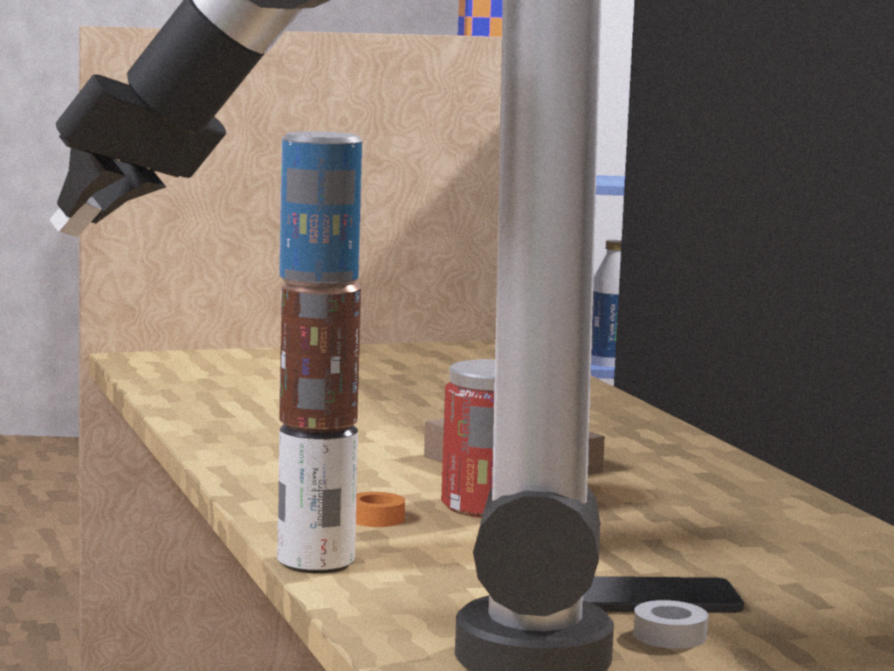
distant one of the can near (317, 500), the block near (77, 218): The can.
camera-to-phone near (665, 590) distance: 5.0 ft.
nearer item, the point at (670, 591) vs the point at (202, 602): The point at (670, 591).
the point at (55, 663) depth: 10.8 ft.
the point at (741, 383) camera depth: 7.8 ft.
the point at (779, 109) z-depth: 7.5 ft.
